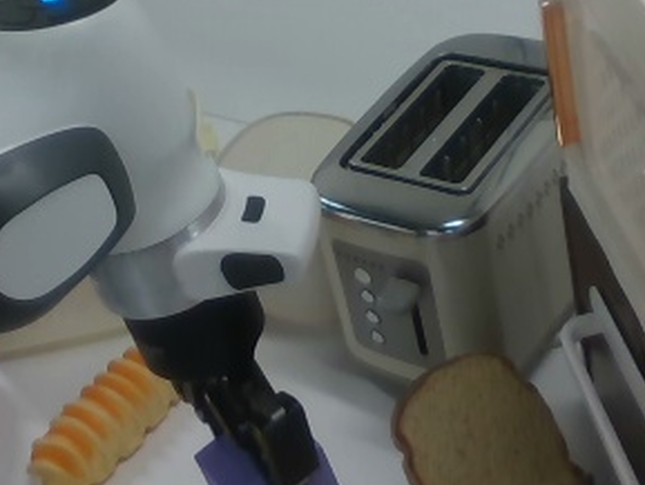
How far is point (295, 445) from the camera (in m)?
0.752
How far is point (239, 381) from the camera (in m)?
0.753
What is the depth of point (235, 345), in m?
0.744
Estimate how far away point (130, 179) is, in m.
0.665
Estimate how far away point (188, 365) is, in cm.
74.0
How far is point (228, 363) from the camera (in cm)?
74.5
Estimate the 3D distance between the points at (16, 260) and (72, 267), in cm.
3.0
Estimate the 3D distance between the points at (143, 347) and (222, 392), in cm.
5.4
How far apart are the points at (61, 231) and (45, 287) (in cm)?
2.7
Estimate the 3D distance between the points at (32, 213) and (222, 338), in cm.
16.8
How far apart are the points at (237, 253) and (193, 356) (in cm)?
7.8
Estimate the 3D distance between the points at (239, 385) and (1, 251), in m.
0.200
